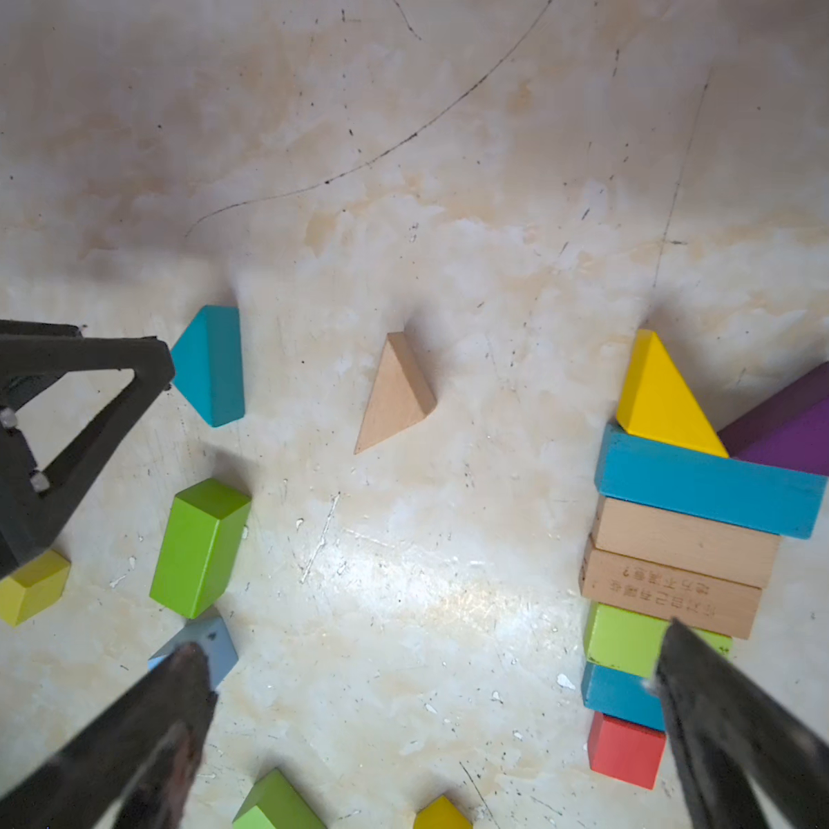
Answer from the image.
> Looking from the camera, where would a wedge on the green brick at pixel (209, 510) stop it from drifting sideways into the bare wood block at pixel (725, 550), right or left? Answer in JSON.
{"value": "right"}
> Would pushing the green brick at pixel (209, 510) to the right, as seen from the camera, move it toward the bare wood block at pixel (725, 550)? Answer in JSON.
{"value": "yes"}
